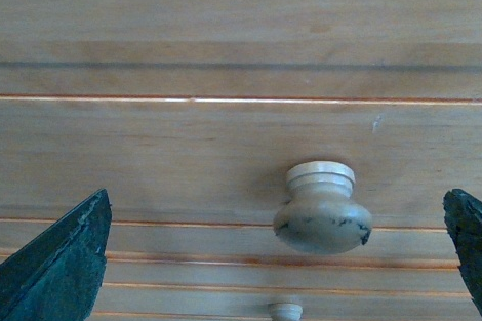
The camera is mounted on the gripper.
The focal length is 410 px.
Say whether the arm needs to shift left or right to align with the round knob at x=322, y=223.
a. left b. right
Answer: b
